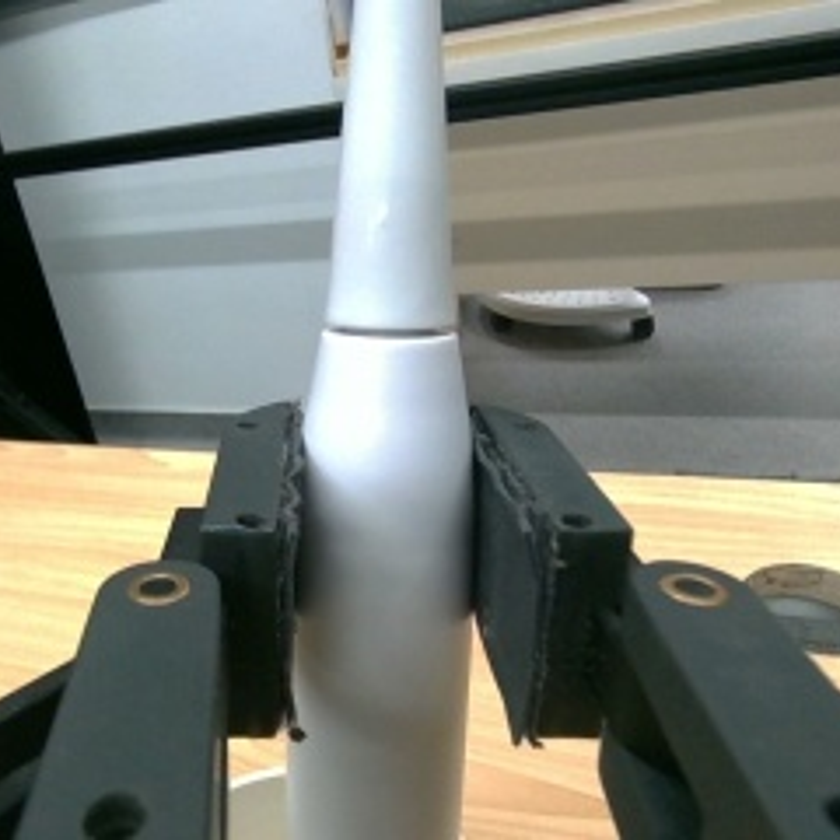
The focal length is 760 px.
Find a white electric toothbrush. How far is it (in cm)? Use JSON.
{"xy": [383, 565], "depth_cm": 9.1}
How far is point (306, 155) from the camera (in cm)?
130.7
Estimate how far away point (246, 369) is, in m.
1.578
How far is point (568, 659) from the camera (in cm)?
7.6
